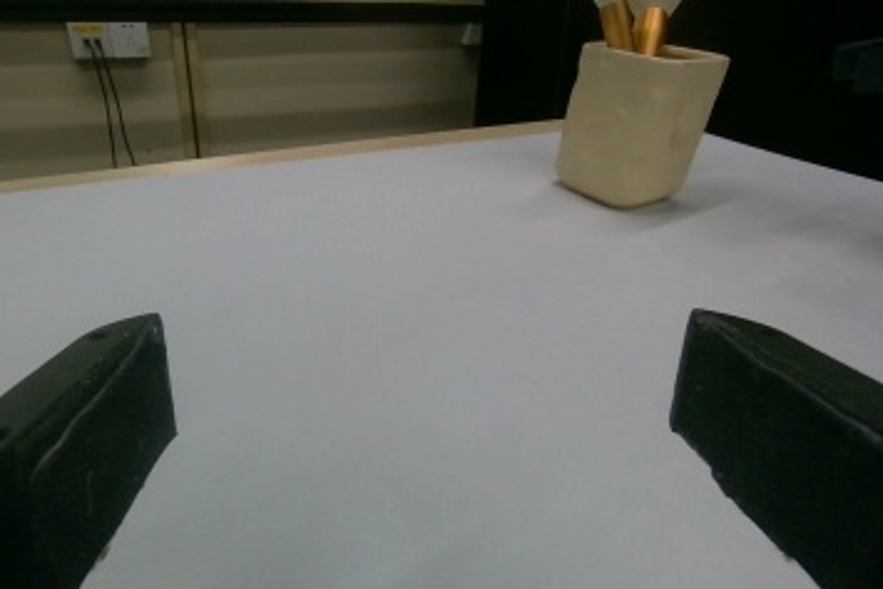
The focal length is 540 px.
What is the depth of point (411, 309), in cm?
28.0
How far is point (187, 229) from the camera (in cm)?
34.3
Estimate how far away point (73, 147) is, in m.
1.328
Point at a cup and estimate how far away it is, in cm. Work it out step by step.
Location: (645, 98)
Endpoints: (617, 207), (654, 57)
Span in the image = sqrt((654 - 617)^2 + (207 - 57)^2) = 154 px
True span ≈ 10.4 cm
Distance from the camera = focal length * true span / span in the image = 540 * 10.4 / 154 = 36.5 cm
